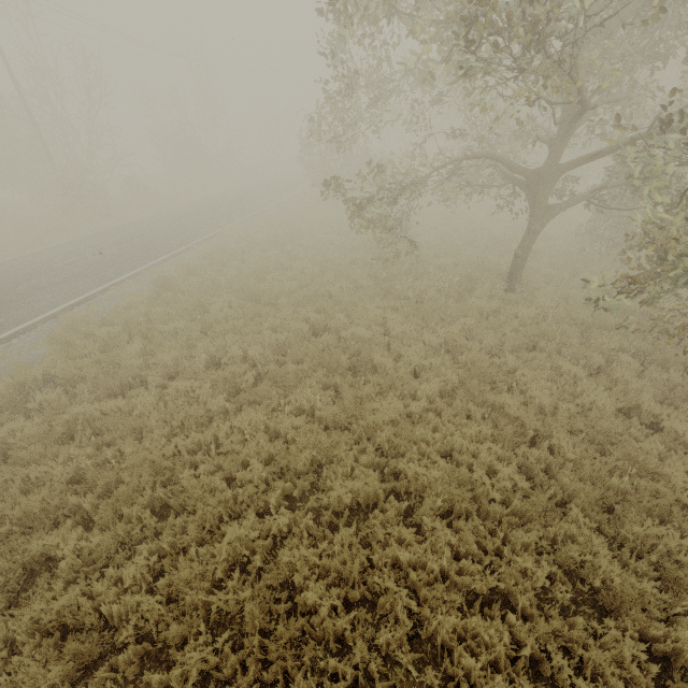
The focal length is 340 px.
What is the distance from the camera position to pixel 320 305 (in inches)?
412

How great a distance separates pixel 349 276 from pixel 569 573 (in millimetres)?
10817

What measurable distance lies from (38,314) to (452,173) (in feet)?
46.0

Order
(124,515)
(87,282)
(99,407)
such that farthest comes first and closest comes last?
(87,282), (99,407), (124,515)

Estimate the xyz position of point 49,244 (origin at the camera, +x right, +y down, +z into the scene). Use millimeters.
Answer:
(-15571, -5266, 18219)

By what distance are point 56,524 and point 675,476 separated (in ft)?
31.4

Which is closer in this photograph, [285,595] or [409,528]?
[285,595]

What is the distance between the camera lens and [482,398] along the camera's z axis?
708cm

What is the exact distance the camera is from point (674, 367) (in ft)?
24.5

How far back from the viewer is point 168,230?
1925cm

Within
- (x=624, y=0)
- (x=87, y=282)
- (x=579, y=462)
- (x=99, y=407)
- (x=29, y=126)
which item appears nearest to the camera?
(x=579, y=462)

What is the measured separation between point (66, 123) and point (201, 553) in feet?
110

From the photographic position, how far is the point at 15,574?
4.51 m

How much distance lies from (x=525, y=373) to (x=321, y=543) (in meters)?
5.74

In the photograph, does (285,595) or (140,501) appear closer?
(285,595)

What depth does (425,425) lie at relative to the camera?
21.7 ft

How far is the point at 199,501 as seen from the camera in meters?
5.24

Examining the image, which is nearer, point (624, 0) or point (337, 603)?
point (337, 603)

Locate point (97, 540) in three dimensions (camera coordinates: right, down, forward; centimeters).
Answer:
(-347, 276, 484)

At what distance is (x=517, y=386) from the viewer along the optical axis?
7520 millimetres

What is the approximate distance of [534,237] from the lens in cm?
1044

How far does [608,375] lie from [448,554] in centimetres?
626

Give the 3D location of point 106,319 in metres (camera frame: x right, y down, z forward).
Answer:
(-7.08, -0.72, 10.27)
